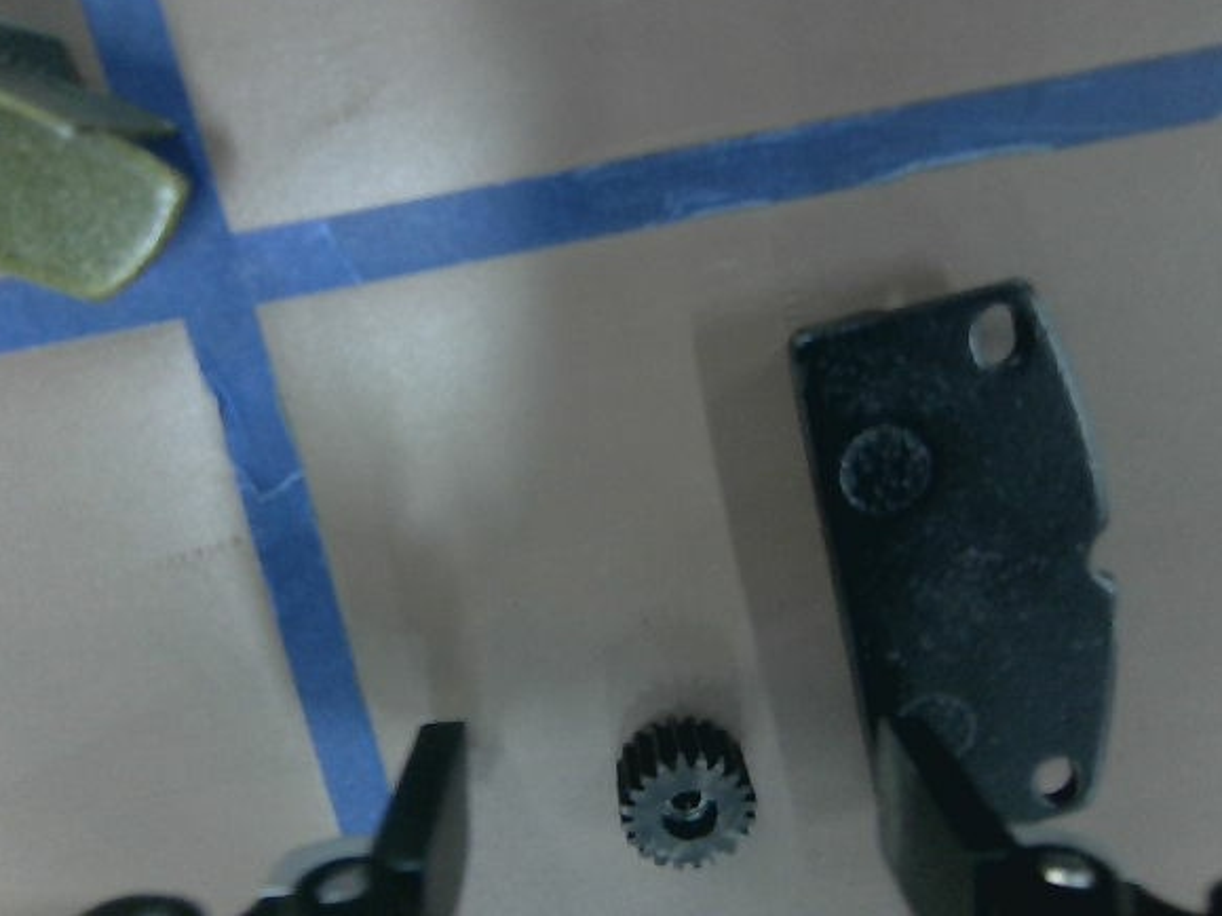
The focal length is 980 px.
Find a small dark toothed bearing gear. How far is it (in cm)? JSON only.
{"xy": [684, 790], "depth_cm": 15.3}
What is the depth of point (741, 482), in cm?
15.1
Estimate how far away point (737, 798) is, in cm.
15.4
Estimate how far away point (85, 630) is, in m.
0.150
